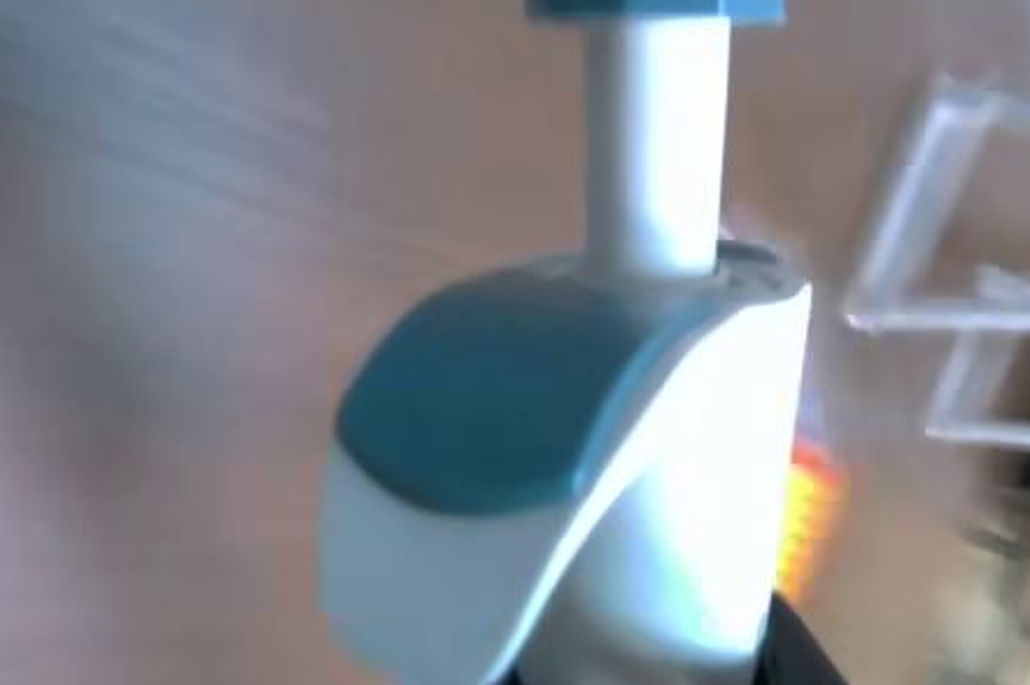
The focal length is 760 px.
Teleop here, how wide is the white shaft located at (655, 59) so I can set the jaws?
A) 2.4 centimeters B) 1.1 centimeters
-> B) 1.1 centimeters
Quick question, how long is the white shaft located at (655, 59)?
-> 2.1 centimeters
